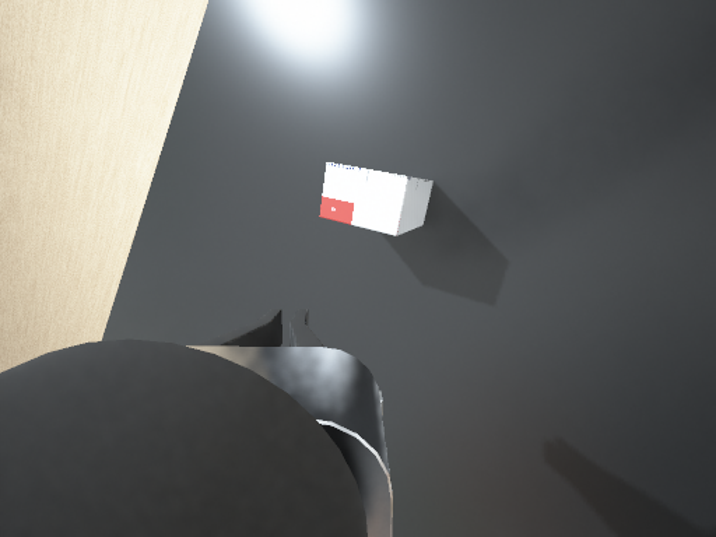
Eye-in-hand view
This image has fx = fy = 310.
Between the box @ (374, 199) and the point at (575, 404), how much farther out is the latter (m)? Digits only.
0.060

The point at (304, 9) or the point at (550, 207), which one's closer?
point at (550, 207)

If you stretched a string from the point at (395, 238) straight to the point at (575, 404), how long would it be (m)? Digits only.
0.238

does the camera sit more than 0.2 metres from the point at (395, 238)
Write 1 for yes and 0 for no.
1

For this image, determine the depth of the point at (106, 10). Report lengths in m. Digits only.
1.301

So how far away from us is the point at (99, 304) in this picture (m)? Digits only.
1.826

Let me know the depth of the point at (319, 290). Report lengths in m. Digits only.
0.391

